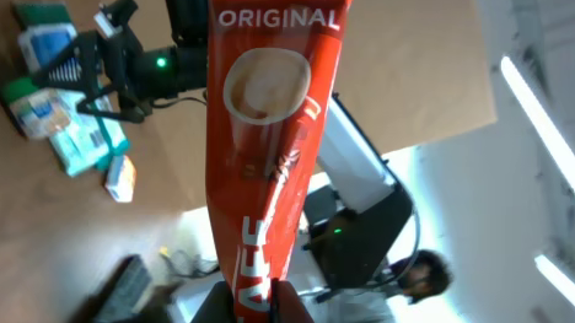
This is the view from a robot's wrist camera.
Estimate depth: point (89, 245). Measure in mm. 614 millimetres.
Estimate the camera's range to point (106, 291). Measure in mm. 622 millimetres.
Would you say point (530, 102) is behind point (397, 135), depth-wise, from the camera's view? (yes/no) Yes.
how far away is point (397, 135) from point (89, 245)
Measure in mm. 705 millimetres.
